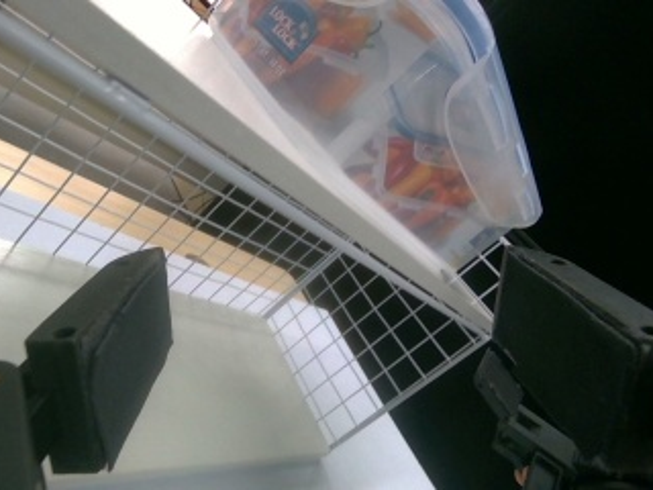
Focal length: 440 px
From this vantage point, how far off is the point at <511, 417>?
28.7 cm.

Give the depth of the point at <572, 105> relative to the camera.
138.2 cm.

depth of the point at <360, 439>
48.7 cm.

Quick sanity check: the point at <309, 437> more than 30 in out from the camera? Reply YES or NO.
NO.

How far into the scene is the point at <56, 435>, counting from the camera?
6.2 cm.

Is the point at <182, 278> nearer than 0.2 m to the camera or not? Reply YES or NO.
NO.

